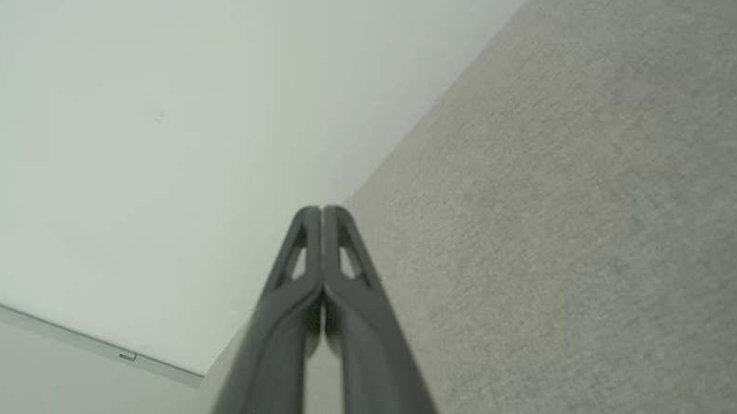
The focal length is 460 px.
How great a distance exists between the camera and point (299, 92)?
640mm

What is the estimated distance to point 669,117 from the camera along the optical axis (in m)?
0.22

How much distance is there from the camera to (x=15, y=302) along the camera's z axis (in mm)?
905

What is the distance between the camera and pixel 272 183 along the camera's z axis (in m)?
0.73

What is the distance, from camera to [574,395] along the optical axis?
19.6 centimetres

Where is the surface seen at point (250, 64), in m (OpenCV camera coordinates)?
(-0.164, -0.199, 0.612)

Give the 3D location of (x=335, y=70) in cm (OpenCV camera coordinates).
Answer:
(-4.7, -18.9, 62.4)

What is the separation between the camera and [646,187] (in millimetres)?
210

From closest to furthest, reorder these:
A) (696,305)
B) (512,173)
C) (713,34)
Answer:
(696,305) → (713,34) → (512,173)

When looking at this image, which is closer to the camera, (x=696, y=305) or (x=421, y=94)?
(x=696, y=305)

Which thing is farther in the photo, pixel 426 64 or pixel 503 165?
pixel 426 64

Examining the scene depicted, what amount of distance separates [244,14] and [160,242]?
1.492 feet

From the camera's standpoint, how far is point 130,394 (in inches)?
40.29

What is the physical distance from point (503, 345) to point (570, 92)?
0.15 meters

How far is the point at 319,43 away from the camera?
600 millimetres

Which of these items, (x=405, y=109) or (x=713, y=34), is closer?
(x=713, y=34)

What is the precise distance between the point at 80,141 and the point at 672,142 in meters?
0.75

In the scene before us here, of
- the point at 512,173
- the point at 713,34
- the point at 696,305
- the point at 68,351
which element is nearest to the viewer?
the point at 696,305

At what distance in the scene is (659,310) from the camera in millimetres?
184

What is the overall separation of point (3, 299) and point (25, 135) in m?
0.47

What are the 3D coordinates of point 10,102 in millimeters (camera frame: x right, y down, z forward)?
(-546, -160, 628)

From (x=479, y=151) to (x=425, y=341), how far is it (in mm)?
137

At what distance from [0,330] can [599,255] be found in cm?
118.4
